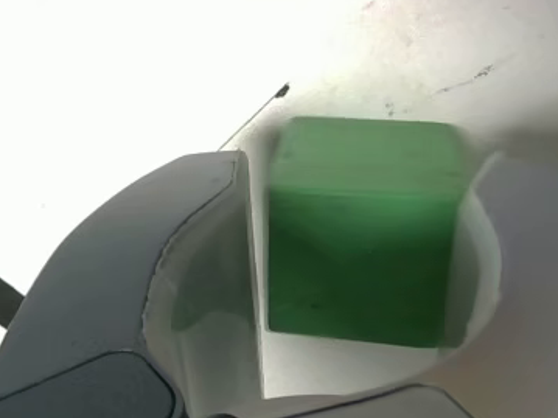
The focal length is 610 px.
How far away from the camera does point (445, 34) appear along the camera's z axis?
14.3 centimetres

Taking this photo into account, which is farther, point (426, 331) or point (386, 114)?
point (386, 114)

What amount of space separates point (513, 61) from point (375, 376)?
10.3cm

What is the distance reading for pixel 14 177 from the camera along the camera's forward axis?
0.180 metres

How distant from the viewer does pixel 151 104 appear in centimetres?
16.2

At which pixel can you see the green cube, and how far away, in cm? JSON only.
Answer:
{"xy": [361, 246], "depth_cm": 12.0}

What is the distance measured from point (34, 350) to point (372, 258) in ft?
0.223

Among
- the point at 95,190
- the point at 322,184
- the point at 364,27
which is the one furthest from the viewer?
the point at 95,190

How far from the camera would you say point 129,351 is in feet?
0.241

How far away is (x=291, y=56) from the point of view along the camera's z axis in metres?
0.151

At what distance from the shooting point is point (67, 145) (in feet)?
0.564

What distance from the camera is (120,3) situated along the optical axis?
0.491ft

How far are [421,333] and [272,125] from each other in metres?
0.066

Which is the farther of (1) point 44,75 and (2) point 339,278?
(1) point 44,75

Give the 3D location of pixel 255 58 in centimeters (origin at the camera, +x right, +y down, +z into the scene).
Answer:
(-0.6, -3.8, 15.2)

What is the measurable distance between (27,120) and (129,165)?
0.032 m

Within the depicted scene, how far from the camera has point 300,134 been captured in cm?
14.5

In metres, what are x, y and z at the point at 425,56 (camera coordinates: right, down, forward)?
(0.034, -0.036, 0.146)
